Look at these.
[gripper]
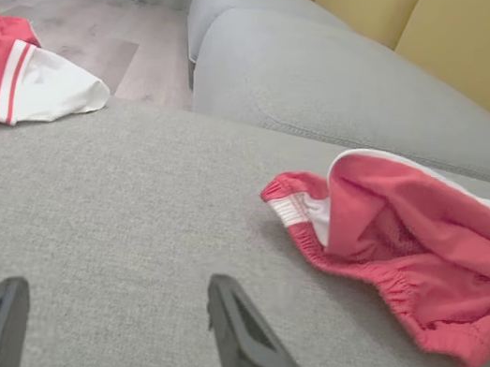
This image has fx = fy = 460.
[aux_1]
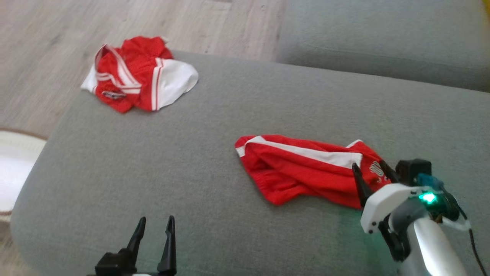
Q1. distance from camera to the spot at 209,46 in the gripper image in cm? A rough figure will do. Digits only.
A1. 146

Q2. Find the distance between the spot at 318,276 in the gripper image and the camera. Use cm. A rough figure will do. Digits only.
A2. 28

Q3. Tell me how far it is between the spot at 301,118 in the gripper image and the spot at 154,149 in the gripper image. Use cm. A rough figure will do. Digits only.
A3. 39

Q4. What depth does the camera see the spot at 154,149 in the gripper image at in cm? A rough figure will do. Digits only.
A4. 37

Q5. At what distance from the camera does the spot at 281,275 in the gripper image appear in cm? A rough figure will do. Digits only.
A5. 27

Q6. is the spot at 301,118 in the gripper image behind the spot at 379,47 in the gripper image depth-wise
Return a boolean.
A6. False

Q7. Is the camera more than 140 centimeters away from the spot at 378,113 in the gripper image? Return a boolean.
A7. False

